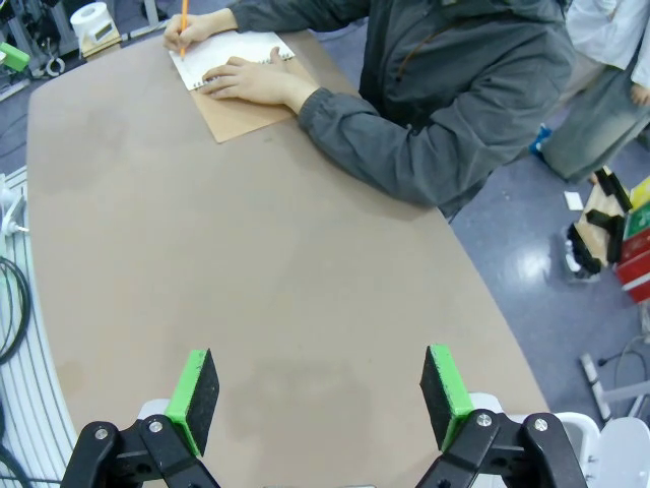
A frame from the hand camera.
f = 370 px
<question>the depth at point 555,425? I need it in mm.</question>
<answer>About 80 millimeters from the camera.</answer>
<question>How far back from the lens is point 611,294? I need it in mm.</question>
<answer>I'd estimate 1598 millimeters.</answer>
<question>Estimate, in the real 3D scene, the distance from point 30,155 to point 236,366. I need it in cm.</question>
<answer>~51.7 centimeters</answer>
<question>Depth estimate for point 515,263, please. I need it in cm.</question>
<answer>Approximately 156.8 centimeters.</answer>
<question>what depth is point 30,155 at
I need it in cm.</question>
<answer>Estimated at 48.4 centimeters.</answer>
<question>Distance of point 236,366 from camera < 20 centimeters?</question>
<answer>no</answer>
